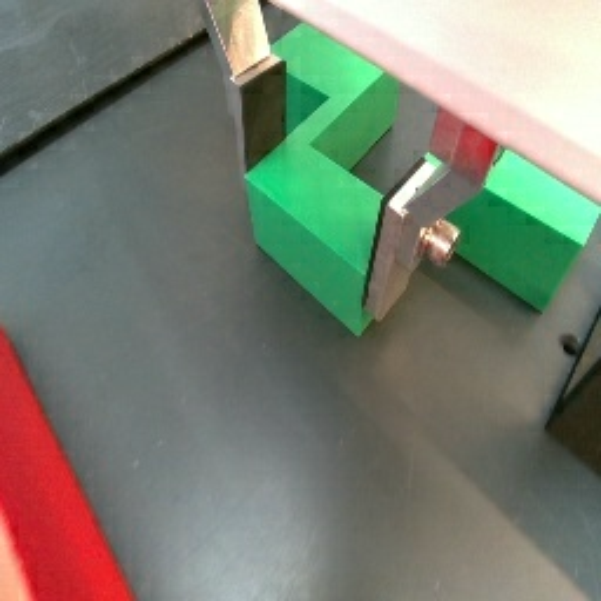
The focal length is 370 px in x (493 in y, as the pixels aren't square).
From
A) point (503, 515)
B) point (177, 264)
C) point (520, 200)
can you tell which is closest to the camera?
point (503, 515)

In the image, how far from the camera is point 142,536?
0.117m

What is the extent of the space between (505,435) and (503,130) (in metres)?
0.090

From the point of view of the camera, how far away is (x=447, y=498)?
0.382 feet

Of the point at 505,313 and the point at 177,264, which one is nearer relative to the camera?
the point at 505,313

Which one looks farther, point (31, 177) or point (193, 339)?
point (31, 177)

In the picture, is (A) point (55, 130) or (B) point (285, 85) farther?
(A) point (55, 130)

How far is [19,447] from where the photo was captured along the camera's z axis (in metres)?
0.097

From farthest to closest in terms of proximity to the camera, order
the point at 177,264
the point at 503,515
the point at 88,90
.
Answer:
the point at 88,90 → the point at 177,264 → the point at 503,515

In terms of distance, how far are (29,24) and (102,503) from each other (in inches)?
8.57

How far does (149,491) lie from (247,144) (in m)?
0.108

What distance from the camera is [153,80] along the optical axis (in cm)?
25.2

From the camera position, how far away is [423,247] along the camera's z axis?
11.8cm

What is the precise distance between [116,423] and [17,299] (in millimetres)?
77

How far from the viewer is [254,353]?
0.146 metres

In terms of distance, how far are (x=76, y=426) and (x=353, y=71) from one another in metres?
0.183

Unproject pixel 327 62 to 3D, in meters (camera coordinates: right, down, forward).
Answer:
(0.019, -0.101, 0.205)

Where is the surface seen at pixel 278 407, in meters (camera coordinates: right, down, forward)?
(-0.006, 0.029, 0.135)

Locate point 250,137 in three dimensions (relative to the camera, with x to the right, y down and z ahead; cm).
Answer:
(-1.8, -5.3, 15.6)

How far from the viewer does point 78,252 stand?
17.9 centimetres

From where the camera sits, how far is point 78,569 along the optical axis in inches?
3.39

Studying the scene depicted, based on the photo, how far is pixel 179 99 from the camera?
0.238m

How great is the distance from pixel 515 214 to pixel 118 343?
163 mm
